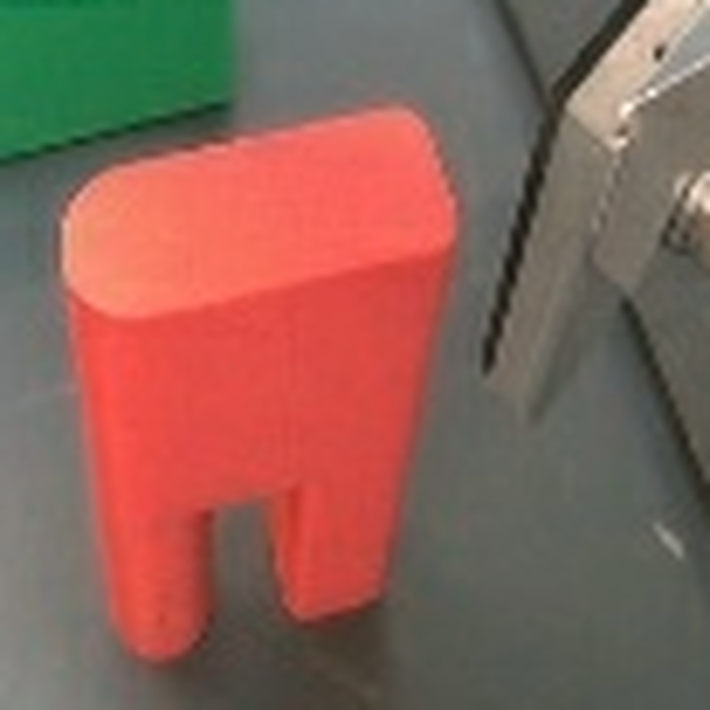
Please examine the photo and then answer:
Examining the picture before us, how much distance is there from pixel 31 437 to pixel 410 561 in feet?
0.315

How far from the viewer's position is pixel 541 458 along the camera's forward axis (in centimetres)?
27.7

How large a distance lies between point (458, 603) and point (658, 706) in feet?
0.153

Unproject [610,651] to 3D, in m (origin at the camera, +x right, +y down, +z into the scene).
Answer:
(0.057, 0.051, 0.257)

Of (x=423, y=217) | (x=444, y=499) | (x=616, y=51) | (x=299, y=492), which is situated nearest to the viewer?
(x=616, y=51)

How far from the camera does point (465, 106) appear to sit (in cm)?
32.6

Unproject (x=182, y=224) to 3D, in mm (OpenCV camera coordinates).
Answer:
(-27, -16, 169)

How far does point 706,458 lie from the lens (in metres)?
0.270

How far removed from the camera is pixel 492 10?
1.132 ft

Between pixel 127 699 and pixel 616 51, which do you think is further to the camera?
pixel 127 699

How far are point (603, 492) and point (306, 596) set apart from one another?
79 mm

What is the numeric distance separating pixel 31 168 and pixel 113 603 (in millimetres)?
109

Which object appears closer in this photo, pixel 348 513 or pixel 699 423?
pixel 348 513

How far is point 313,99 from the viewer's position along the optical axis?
0.322 metres

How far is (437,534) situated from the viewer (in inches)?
10.41

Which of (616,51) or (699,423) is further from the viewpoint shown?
(699,423)

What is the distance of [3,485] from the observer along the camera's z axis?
256 mm

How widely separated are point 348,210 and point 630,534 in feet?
0.419

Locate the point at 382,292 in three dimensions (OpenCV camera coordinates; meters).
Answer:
(0.004, -0.008, 0.176)

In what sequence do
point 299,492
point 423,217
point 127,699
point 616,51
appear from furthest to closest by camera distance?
point 127,699, point 299,492, point 423,217, point 616,51

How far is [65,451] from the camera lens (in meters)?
0.262

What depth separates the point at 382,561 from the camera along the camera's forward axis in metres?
0.243

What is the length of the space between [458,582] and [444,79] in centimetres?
12.5
